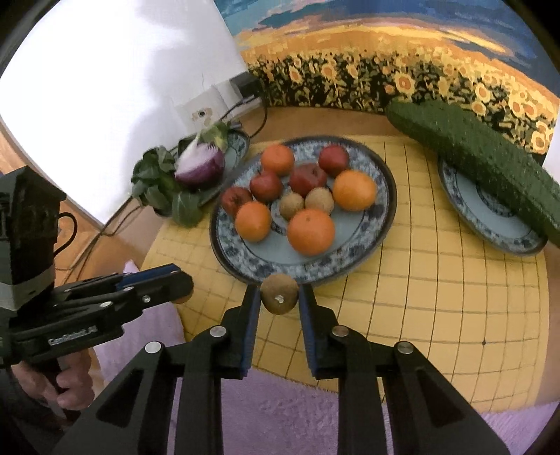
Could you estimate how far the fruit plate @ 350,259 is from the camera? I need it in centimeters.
That's 14.4 cm.

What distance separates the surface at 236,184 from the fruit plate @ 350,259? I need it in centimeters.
About 15.3 cm apart.

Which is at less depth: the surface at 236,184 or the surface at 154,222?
The nearer one is the surface at 236,184.

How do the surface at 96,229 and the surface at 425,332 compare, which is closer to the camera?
It looks like the surface at 425,332 is nearer.

